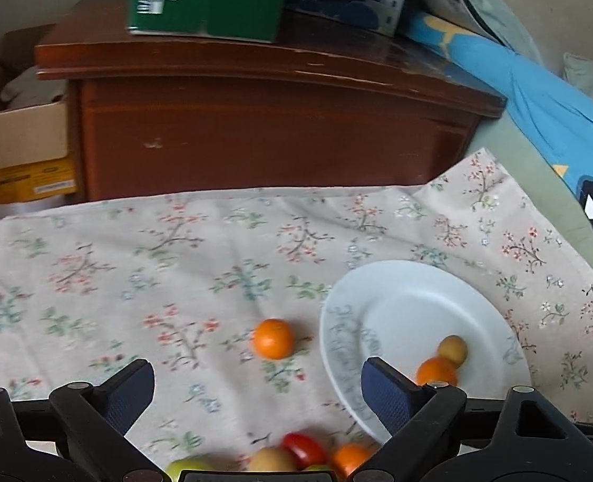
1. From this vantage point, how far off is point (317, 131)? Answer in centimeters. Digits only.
37.7
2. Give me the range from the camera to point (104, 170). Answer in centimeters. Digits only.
32.0
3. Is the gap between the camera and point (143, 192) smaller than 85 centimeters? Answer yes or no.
yes
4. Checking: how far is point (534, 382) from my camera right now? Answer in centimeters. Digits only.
30.9
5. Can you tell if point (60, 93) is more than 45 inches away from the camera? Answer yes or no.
no
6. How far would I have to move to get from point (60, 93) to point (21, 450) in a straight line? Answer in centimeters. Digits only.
55.4
